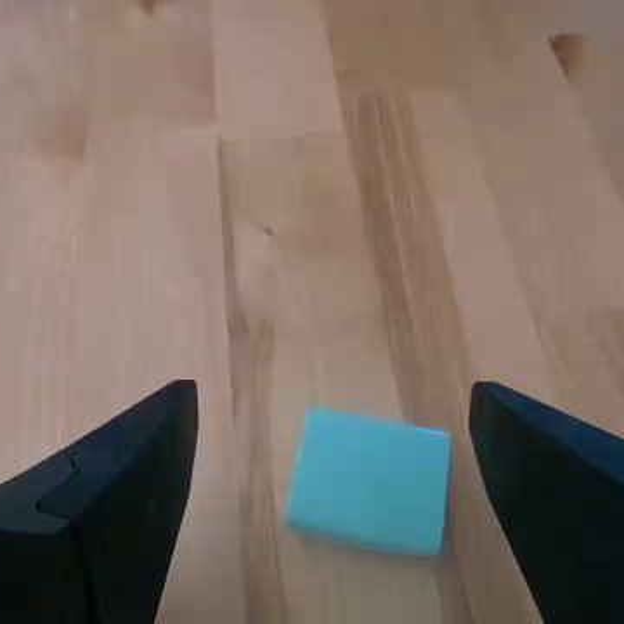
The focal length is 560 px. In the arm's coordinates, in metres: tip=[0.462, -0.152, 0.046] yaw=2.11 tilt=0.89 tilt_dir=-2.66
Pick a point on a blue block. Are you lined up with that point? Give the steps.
Blue block: at (368, 494)
Spot straight below the gripper: (317, 458)
Error right in the image ≈ 0.012 m
Error up in the image ≈ -0.008 m
Image right, in the arm's axes = (cos(yaw), sin(yaw)) = (cos(2.11), sin(2.11)) = (-0.513, 0.858)
Image up, in the arm's axes = (-sin(yaw), cos(yaw)) = (-0.858, -0.513)
Move = error right · image right + error up · image up = 0.012 · (-0.513, 0.858) + (-0.008) · (-0.858, -0.513) = (0.001, 0.014) m
Target = tip + move = (0.462, -0.152) + (0.001, 0.014) = (0.463, -0.138) m
Distance to move = √(0.001² + 0.014²) = 0.014 m
Lined up (within 0.02 m)? 0.014 < 0.02, so yes
